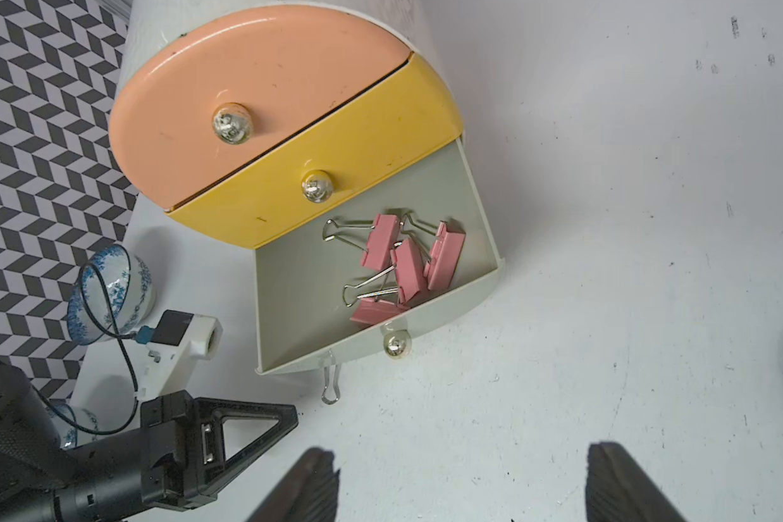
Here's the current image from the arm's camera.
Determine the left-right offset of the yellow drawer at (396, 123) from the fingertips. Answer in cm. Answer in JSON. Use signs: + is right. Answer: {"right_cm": -2.3}
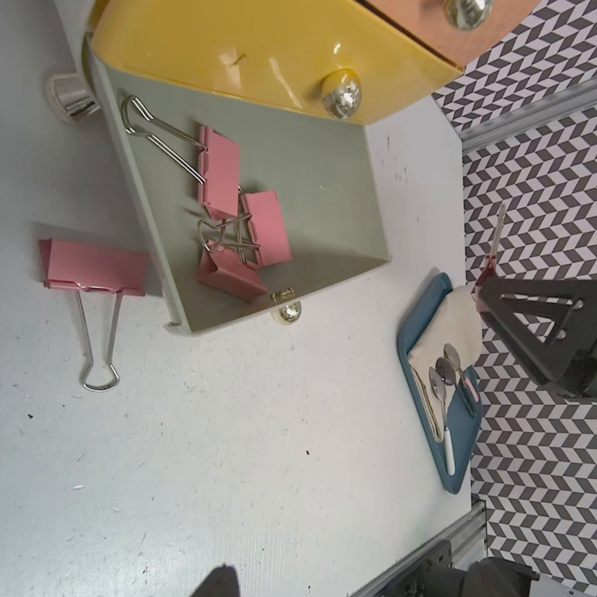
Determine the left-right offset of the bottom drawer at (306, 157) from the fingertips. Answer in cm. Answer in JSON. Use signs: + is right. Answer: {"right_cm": -2.0}
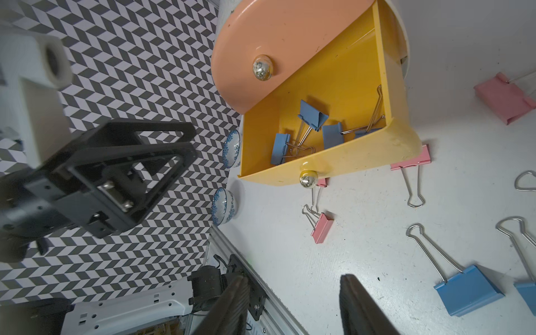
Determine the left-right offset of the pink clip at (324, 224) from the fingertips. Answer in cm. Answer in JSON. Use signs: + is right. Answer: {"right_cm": 7.6}
